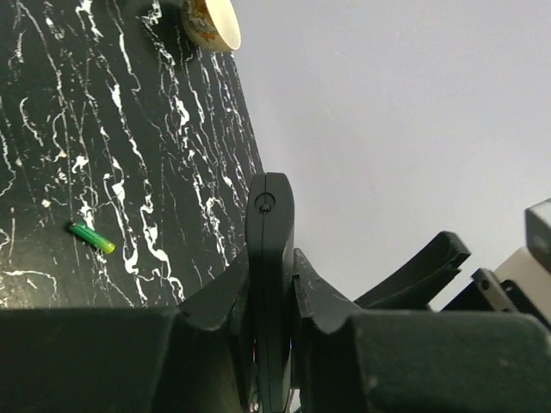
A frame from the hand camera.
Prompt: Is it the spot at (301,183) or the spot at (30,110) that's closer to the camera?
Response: It looks like the spot at (30,110) is nearer.

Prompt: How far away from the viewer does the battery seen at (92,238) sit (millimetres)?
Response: Looks like 297 millimeters.

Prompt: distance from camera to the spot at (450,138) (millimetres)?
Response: Somewhere near 685 millimeters.

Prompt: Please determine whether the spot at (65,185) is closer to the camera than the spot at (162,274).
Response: yes

